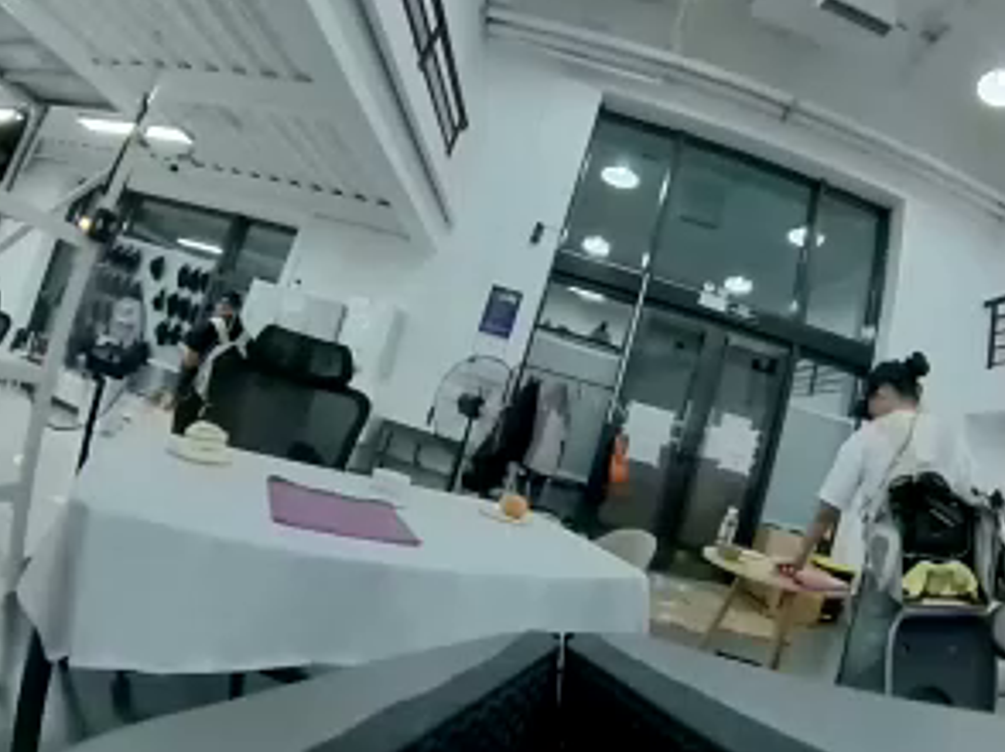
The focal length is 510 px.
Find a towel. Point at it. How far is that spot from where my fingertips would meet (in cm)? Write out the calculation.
Where the fingertips would meet: pixel (594, 610), depth ≈ 11.0 cm
Towel: pixel (346, 514), depth ≈ 98.8 cm
Ahead = object depth − fingertip depth = 98.8 − 11.0 = 87.8 cm
Right of the fingertips ≈ -44.1 cm
Down from the fingertips ≈ 23.5 cm
Straight-line distance = √(ahead² + right² + down²) = √(87.8² + (-44.1)² + 23.5²) = 101.0 cm
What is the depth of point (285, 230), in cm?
458.4
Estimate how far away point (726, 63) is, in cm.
465.2
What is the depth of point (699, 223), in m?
5.199
